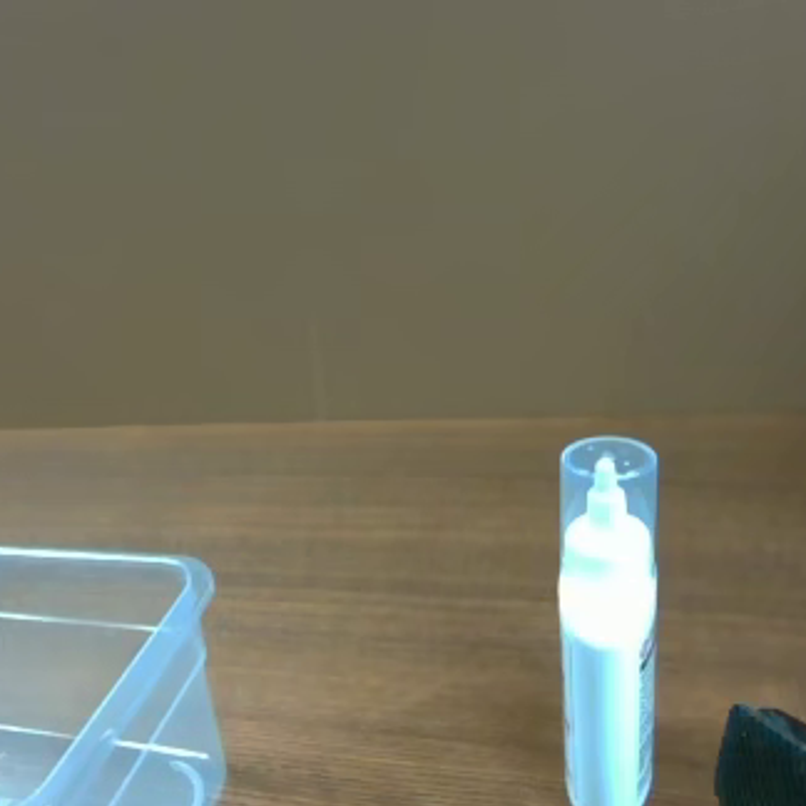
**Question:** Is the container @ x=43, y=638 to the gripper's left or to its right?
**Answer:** Left.

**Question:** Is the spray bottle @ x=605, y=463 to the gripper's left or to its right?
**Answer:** Right.

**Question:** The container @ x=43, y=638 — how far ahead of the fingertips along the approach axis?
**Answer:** ~8.2 inches.

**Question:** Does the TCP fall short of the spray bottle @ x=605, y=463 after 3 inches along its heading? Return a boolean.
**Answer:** True

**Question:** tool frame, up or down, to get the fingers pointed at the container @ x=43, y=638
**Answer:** Down.

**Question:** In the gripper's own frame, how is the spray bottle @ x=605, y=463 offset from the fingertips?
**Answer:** Right 3.0 inches / down 1.5 inches / forward 6.1 inches.

